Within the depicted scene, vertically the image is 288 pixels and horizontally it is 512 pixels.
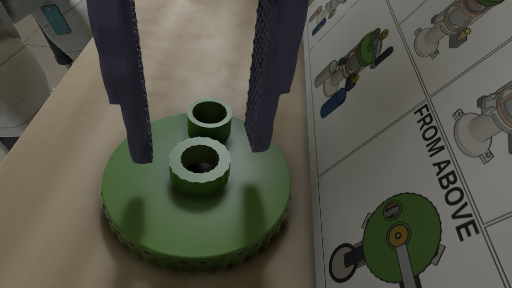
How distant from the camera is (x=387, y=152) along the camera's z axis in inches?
8.25

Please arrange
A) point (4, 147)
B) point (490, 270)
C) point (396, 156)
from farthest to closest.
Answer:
point (4, 147) > point (396, 156) > point (490, 270)

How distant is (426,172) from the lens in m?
0.181

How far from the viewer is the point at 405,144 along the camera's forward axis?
0.659 feet

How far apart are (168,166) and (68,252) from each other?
0.246 feet

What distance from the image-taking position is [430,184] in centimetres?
17.5

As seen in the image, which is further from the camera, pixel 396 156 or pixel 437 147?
pixel 396 156

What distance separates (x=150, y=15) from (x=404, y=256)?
35.6 cm

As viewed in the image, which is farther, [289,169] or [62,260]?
[289,169]

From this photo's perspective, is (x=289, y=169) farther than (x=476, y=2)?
Yes

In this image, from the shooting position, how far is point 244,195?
0.234 metres

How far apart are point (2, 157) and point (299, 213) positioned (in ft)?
4.452

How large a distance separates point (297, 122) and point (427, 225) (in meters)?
0.159

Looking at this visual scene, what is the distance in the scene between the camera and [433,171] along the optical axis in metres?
0.177

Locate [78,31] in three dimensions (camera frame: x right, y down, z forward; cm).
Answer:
(-36.4, -23.1, 76.7)

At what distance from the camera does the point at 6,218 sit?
0.729ft

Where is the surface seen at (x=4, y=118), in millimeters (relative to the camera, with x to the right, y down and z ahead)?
(-406, -41, 604)

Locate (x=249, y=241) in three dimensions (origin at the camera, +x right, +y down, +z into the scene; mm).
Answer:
(-4, 55, 212)

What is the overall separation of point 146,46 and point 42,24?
0.551 metres

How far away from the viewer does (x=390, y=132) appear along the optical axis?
21.5 centimetres

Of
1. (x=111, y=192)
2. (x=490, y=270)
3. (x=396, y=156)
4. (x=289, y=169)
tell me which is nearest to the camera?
(x=490, y=270)

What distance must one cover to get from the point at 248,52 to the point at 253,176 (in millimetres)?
173

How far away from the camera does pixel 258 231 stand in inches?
8.55
